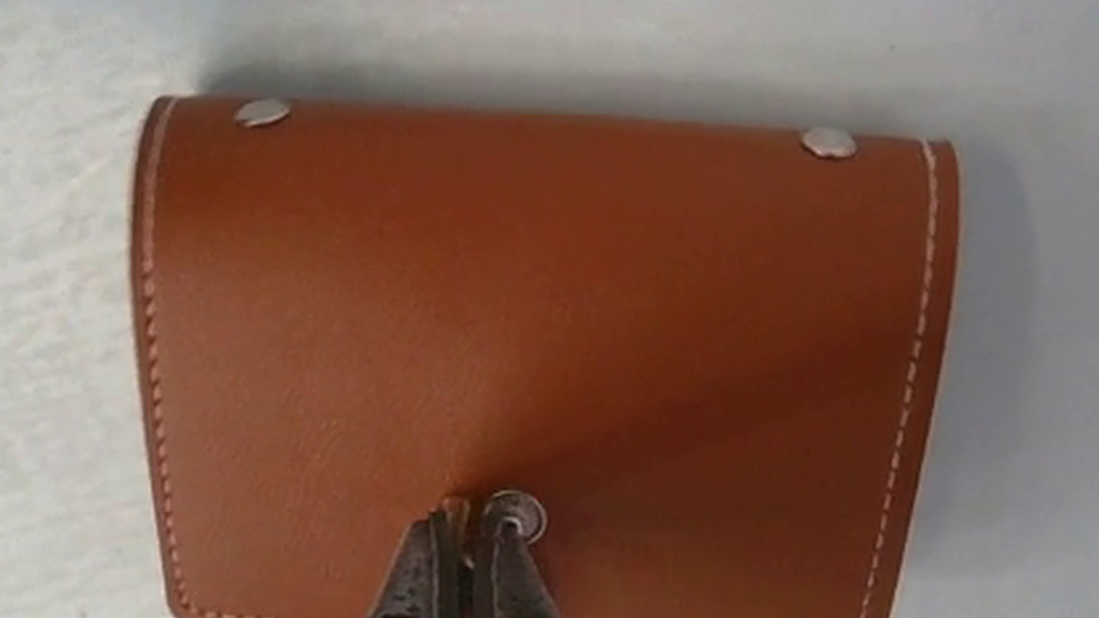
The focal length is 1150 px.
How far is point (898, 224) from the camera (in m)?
0.138
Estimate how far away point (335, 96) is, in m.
0.161
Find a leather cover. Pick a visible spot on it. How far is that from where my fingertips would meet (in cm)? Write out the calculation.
Where the fingertips would meet: at (467, 546), depth ≈ 14.9 cm
Leather cover: at (574, 309), depth ≈ 14.3 cm
Ahead = object depth − fingertip depth = 14.3 − 14.9 = -0.6 cm
Right of the fingertips ≈ 1.3 cm
Down from the fingertips ≈ -3.0 cm
Distance = √(ahead² + right² + down²) = √((-0.6)² + 1.3² + (-3.0)²) = 3.3 cm
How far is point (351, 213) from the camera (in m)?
0.144
